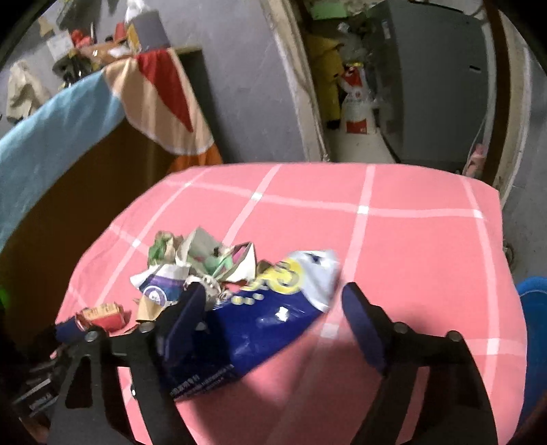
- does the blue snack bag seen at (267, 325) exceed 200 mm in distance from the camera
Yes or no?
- No.
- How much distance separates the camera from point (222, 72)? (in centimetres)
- 44.6 cm.
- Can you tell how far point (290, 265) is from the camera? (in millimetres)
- 120 mm.
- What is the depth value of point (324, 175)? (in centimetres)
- 21.1 cm.
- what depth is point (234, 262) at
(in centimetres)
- 16.0 cm.
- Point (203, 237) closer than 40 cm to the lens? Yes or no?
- Yes.
